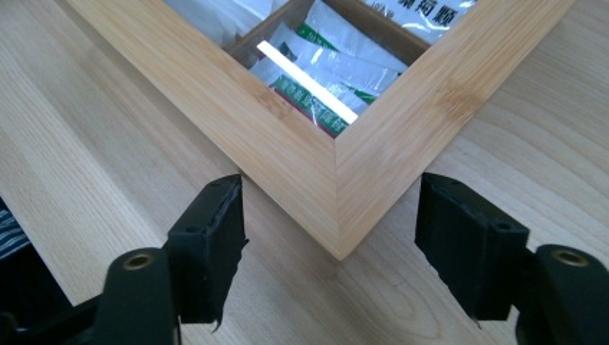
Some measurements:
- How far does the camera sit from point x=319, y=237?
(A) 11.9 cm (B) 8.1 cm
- (B)
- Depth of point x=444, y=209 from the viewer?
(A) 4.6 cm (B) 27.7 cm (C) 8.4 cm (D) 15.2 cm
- (C)
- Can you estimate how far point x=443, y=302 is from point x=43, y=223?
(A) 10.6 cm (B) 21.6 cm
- (B)
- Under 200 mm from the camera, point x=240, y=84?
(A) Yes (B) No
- (A)
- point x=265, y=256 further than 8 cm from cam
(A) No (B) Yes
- (B)
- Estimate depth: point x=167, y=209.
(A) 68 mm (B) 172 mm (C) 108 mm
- (B)
